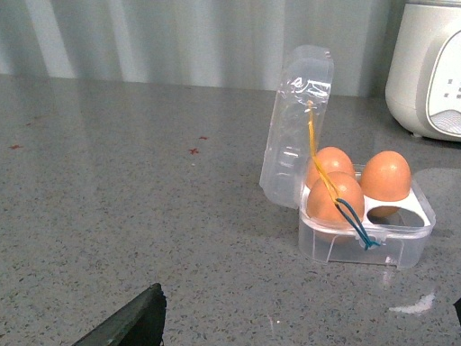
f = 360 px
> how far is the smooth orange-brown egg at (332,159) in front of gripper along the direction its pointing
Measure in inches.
Measured along the approach axis, the fingertips are short of the smooth orange-brown egg at (332,159) by 7.6in.
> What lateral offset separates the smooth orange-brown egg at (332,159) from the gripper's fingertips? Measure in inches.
The lateral move that lines the hand up with the smooth orange-brown egg at (332,159) is 1.3in right.
